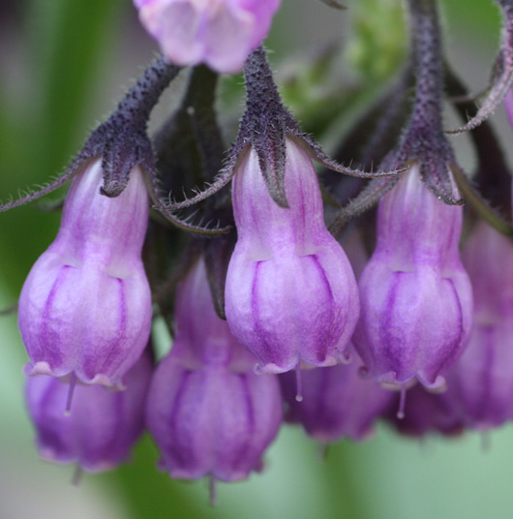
<question>please estimate depth for the point at [113, 335]</question>
<answer>8.6 cm</answer>
<question>please estimate depth for the protruding stamen located at [70, 394]</question>
<answer>9.0 cm</answer>
<question>please estimate depth for the flower tube located at [287, 270]</question>
<answer>8.5 cm</answer>
<question>please estimate depth for the comfrey flower located at [99, 253]</question>
<answer>8.9 cm</answer>
<question>please estimate depth for the point at [42, 305]</question>
<answer>8.7 cm</answer>
<question>please estimate depth for the point at [72, 340]</question>
<answer>8.6 cm</answer>
<question>What is the depth value of the point at [77, 430]?</question>
<answer>10.3 cm</answer>
